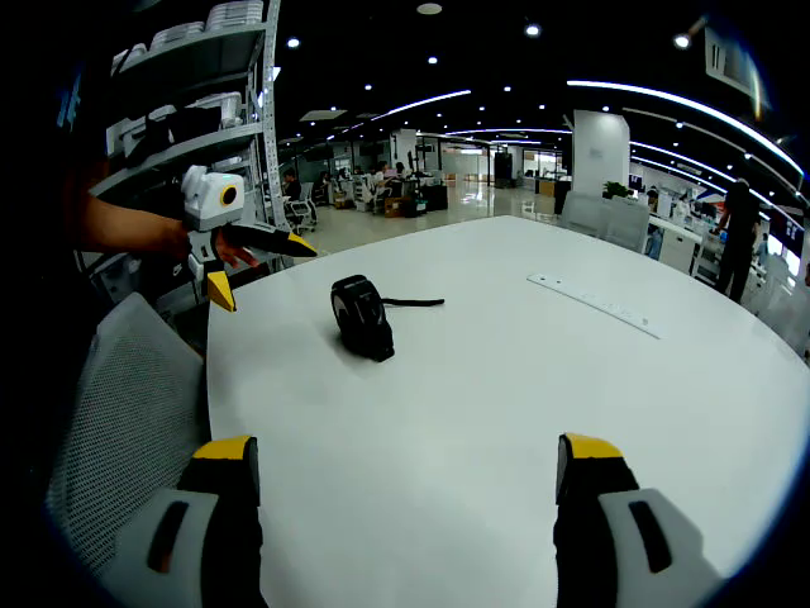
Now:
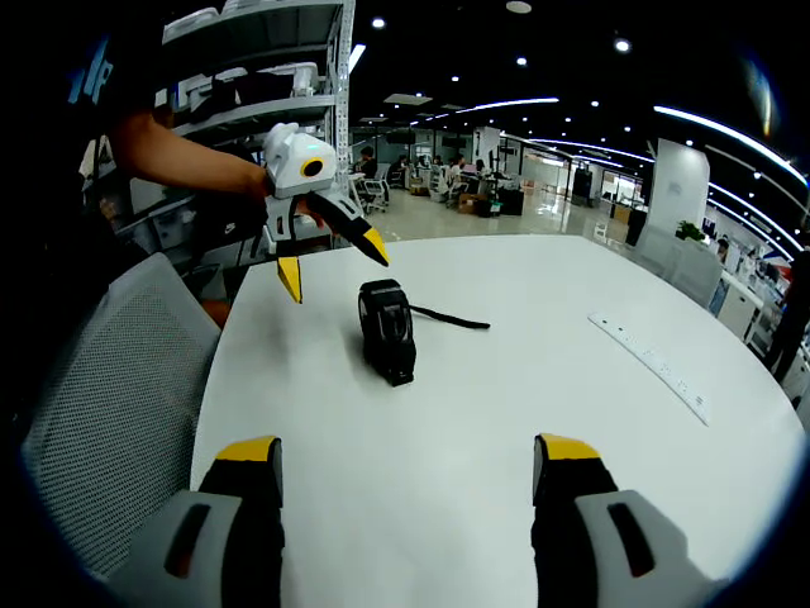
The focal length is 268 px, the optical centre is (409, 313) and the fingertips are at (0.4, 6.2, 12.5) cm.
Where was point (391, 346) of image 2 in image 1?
[371, 327]
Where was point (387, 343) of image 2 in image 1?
[367, 326]
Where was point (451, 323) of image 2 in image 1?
[410, 306]
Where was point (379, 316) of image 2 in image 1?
[356, 304]
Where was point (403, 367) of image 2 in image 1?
[385, 344]
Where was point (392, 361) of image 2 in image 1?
[375, 340]
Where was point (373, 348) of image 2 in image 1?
[354, 335]
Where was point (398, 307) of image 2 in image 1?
[370, 293]
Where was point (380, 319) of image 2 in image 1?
[357, 307]
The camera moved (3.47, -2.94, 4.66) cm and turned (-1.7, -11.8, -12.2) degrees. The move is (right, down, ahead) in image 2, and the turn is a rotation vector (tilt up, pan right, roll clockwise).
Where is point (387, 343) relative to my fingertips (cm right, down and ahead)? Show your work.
In image 1: (367, 326)
Lens distortion: small
With the camera's turn undone = (367, 326) rotated by (1.7, 11.8, 12.2) degrees = (421, 315)
Parallax in x = 421 - 387 = 34 px
Pixels from centre = 421 - 409 = 12 px
Depth = (focal length * move right - pixels from centre * move ahead) / parallax = (268 * 3.47 - 12 * 4.66) / 34 = (929.96 - 55.92) / 34 = 874.04 / 34 = 25.7 cm
Right of the camera = (x - centre x) * depth / focal length = (387 - 409) * 25.7 / 268 = -2.1 cm
Down from the camera = (y - centre y) * depth / focal length = (343 - 313) * 25.7 / 268 = 2.9 cm
Offset = (right, down, depth) - fingertips = (-2.1, 2.9, 25.7) - (0.4, 6.2, 12.5) = (-2.5, -3.3, 13.2) cm
If I closed now, would that point be between the fingertips? no
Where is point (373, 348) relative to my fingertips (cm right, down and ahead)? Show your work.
In image 1: (354, 335)
Lens distortion: small
With the camera's turn undone = (354, 335) rotated by (1.7, 11.8, 12.2) degrees = (407, 321)
Parallax in x = 407 - 373 = 34 px
Pixels from centre = 407 - 409 = -2 px
Depth = (focal length * move right - pixels from centre * move ahead) / parallax = (268 * 3.47 - (-2) * 4.66) / 34 = (929.96 - (-9.32)) / 34 = 939.28 / 34 = 27.6 cm
Right of the camera = (x - centre x) * depth / focal length = (373 - 409) * 27.6 / 268 = -3.7 cm
Down from the camera = (y - centre y) * depth / focal length = (348 - 313) * 27.6 / 268 = 3.6 cm
Offset = (right, down, depth) - fingertips = (-3.7, 3.6, 27.6) - (0.4, 6.2, 12.5) = (-4.1, -2.6, 15.1) cm
If I closed now, would that point be between the fingertips? no
